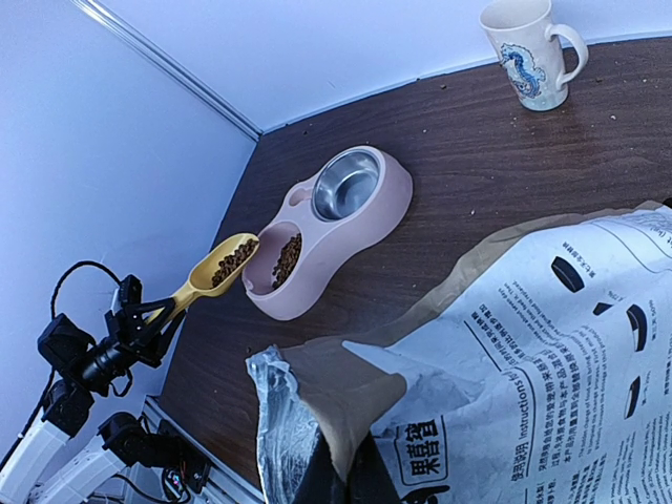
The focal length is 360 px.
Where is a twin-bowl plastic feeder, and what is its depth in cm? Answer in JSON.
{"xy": [313, 212], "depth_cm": 51.1}
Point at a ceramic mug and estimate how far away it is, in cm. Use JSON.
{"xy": [515, 34], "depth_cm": 30.5}
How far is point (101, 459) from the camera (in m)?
0.40
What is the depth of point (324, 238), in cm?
47.2
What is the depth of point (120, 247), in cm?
66.5
